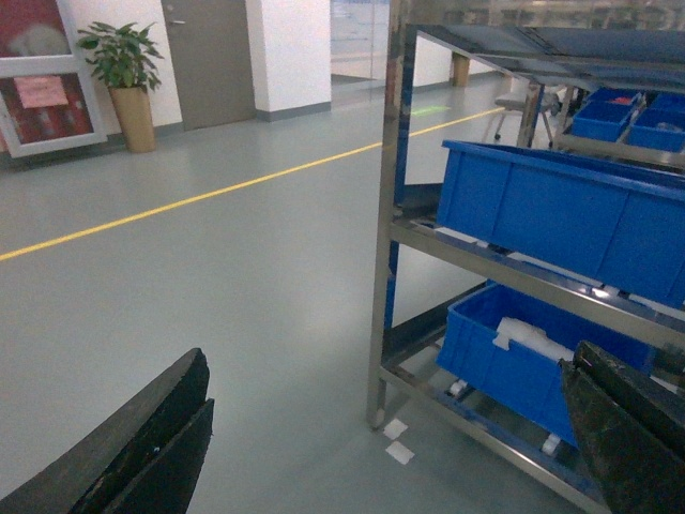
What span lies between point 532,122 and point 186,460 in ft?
4.76

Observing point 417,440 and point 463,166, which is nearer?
point 463,166

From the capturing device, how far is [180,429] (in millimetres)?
86

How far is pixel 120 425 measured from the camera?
75 millimetres

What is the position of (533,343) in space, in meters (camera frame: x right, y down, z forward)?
(0.403, 0.170, 0.954)

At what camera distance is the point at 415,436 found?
4.171ft

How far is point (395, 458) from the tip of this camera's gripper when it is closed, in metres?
1.23

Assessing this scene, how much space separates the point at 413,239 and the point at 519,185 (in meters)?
0.23

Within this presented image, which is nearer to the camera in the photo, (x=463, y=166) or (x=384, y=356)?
(x=463, y=166)

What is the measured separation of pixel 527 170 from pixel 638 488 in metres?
0.76

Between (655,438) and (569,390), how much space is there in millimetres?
29

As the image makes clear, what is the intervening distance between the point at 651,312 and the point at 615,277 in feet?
0.24

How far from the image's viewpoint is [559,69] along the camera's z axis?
94.6 cm

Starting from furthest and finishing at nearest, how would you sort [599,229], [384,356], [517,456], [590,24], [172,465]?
[384,356] → [517,456] → [599,229] → [590,24] → [172,465]

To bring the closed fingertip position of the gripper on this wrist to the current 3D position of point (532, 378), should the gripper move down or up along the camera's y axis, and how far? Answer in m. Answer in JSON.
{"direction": "down", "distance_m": 0.227}

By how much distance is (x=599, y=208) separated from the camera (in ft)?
2.28

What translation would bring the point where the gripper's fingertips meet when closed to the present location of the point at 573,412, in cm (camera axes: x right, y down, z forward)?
(4.3, 1.2, 0.0)

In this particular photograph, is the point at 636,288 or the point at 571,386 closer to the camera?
the point at 571,386

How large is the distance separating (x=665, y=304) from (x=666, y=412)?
740 millimetres

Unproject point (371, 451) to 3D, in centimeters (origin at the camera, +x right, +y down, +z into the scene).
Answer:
(5.8, 52.6, 122.6)

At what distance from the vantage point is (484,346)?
1.02 m

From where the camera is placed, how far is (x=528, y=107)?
4.277 ft

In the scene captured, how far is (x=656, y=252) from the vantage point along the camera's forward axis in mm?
655

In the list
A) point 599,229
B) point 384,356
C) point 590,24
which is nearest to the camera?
point 590,24

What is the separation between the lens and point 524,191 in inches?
30.29

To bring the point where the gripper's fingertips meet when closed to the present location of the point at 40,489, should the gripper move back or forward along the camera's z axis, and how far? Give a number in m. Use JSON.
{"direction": "back", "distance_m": 0.035}

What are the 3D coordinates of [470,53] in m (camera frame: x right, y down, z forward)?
(0.253, -0.457, 0.917)
